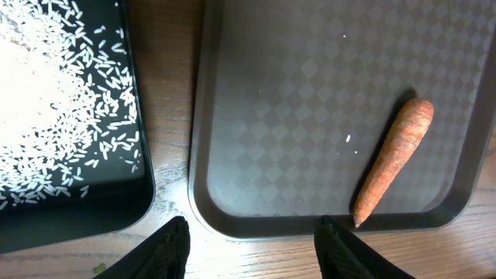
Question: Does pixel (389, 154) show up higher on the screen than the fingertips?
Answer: Yes.

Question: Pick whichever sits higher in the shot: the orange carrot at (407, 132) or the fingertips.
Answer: In the shot, the orange carrot at (407, 132) appears higher than the fingertips.

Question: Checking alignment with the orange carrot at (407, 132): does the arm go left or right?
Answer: Hmm, right.

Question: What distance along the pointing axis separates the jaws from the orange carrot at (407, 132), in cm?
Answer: Close to 12.5 cm.

